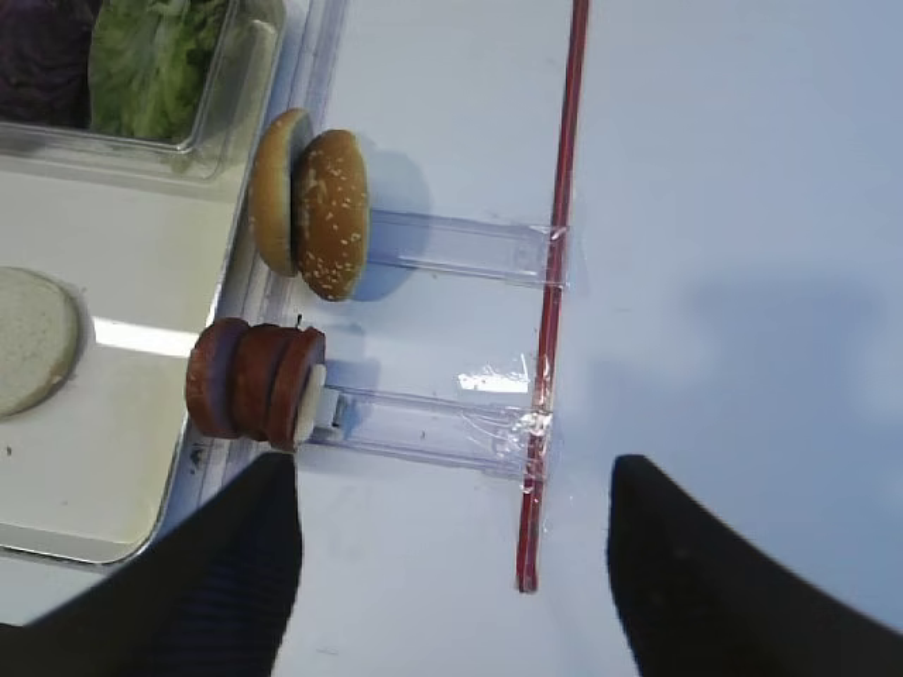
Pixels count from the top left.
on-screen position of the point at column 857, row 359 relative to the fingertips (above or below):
above
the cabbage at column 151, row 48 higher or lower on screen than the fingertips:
higher
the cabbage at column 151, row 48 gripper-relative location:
left by 19 cm, up by 7 cm, forward by 36 cm
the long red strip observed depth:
38 cm
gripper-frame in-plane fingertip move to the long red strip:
right by 4 cm, down by 16 cm
